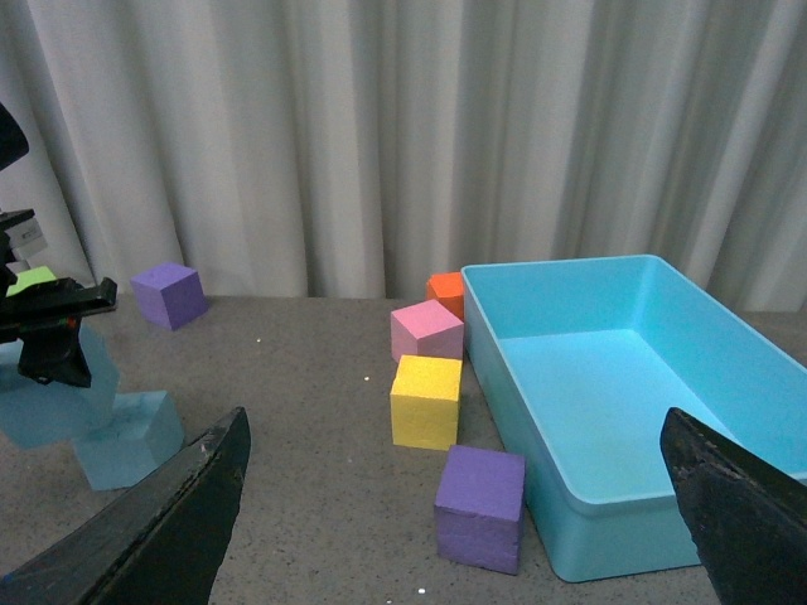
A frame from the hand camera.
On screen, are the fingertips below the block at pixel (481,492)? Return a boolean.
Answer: false
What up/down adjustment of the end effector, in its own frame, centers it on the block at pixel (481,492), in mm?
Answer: 216 mm down
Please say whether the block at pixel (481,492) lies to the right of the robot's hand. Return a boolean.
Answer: true
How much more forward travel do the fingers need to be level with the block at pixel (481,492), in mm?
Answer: about 162 mm
